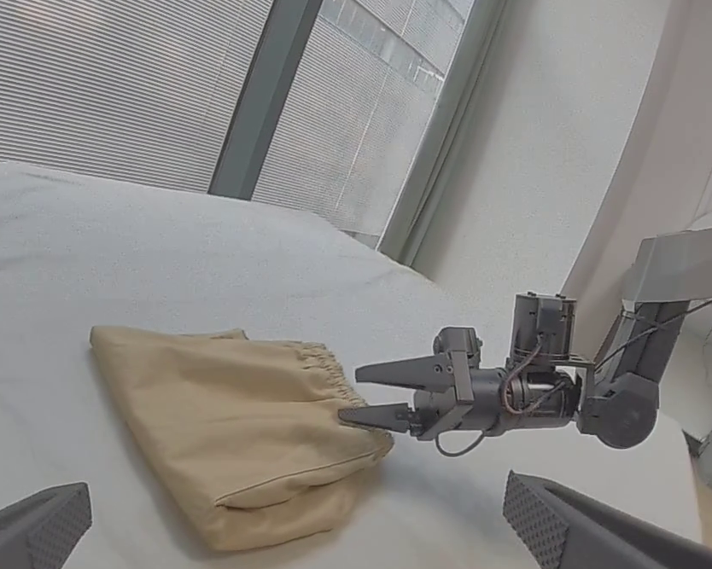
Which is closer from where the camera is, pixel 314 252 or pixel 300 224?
pixel 314 252

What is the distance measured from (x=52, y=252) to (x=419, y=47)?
1.839 m

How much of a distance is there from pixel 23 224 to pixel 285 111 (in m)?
1.103

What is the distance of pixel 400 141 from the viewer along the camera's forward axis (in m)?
2.062

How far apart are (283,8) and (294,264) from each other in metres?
0.956

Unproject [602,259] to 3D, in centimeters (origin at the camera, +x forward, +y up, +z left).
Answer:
(245.7, 13.4, -144.0)

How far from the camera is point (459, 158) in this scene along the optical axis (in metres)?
2.149

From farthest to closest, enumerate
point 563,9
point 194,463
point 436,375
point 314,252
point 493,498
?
point 563,9 → point 314,252 → point 493,498 → point 436,375 → point 194,463

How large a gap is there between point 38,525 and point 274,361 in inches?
15.68

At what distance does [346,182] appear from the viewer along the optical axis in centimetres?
190.9

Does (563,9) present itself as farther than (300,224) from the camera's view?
Yes

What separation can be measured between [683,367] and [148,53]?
2948mm

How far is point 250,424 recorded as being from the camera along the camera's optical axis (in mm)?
346

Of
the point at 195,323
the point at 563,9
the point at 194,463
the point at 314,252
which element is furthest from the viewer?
the point at 563,9

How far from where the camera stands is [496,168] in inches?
81.97

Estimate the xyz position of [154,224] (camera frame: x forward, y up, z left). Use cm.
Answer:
(84.4, 12.3, 41.2)

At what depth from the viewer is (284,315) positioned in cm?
69.2

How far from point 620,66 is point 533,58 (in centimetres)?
41.1

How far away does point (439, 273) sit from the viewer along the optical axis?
2.237 m

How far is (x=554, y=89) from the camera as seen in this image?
75.88 inches

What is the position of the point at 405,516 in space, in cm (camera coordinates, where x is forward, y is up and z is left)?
(38.1, -21.0, -4.9)

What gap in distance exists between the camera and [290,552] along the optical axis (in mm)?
294

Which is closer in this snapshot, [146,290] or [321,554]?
[321,554]
